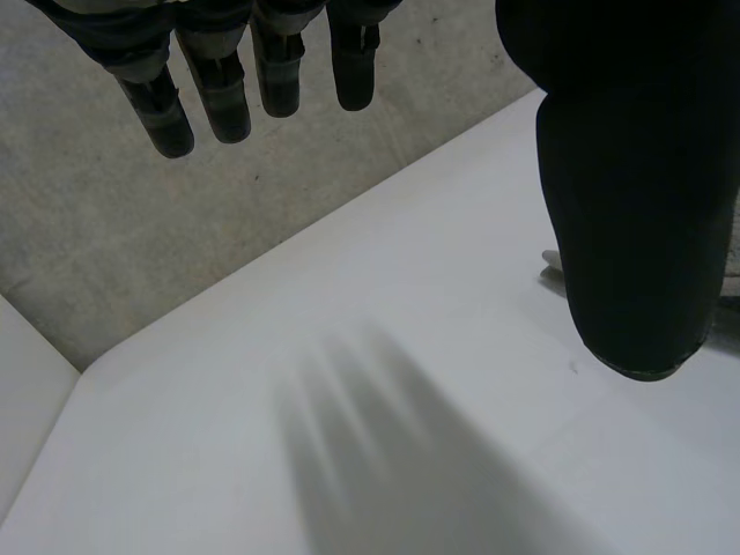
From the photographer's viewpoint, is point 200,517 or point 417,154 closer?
point 200,517

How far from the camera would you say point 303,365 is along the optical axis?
341mm

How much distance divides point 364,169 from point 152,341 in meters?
0.386

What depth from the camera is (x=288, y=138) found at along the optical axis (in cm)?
64.5

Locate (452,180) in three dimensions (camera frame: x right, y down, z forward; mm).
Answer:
(99, -122, 550)

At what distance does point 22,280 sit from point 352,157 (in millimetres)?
473

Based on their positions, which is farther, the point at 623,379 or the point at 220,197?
the point at 220,197

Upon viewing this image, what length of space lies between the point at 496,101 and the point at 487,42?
89 millimetres

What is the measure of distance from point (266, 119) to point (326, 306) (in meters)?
0.345

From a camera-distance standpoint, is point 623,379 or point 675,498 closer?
point 675,498

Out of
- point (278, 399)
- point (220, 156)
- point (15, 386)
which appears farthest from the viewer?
point (220, 156)

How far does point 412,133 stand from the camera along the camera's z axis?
70.5 centimetres

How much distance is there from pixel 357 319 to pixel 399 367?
8.8 cm

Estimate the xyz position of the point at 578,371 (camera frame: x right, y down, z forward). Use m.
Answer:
(0.098, 0.043, 0.214)

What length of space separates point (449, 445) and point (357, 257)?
11.49 inches

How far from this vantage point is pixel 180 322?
58.9 cm

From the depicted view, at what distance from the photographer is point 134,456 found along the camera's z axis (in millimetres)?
350

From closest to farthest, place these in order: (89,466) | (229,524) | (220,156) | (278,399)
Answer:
(229,524), (278,399), (89,466), (220,156)

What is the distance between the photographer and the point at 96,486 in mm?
341

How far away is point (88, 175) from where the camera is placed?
0.574 m

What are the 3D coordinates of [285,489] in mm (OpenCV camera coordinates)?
(-46, 111, 240)

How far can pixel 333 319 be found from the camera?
38.4 cm

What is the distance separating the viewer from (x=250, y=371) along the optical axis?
0.376 m
